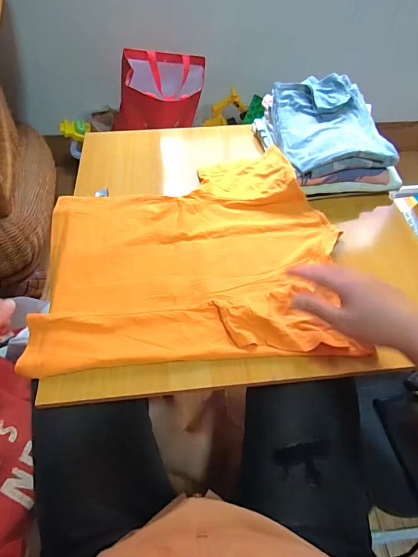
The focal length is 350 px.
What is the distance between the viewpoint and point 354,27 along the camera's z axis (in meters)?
1.26

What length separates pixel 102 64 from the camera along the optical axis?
1300 millimetres

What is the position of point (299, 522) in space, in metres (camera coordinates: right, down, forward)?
(0.114, 0.310, 0.437)

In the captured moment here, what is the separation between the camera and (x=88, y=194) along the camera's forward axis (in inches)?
25.81

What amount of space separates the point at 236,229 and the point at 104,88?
1.09 meters

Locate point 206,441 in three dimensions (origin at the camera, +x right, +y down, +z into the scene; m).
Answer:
(-0.005, 0.342, 0.723)

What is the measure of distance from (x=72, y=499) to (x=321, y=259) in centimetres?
49.1

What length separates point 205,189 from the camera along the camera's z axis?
0.64 meters

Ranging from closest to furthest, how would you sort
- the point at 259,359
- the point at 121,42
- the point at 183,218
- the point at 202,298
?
1. the point at 259,359
2. the point at 202,298
3. the point at 183,218
4. the point at 121,42

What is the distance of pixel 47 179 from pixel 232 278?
782 mm

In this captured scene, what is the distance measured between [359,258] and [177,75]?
2.956 ft

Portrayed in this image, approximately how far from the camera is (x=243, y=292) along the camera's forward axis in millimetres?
509

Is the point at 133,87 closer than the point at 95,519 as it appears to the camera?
No

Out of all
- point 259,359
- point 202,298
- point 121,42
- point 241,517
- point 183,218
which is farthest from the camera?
point 121,42

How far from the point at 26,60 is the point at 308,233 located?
127.7cm

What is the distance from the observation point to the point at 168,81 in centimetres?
111.7

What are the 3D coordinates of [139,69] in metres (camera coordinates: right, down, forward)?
(-0.208, -0.629, 1.038)

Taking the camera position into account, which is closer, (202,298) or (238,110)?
(202,298)

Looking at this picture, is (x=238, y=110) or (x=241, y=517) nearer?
(x=241, y=517)

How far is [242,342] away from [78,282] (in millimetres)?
257

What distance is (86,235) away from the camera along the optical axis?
57.4cm

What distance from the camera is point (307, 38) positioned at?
4.307 ft

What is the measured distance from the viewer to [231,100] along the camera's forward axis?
1269mm
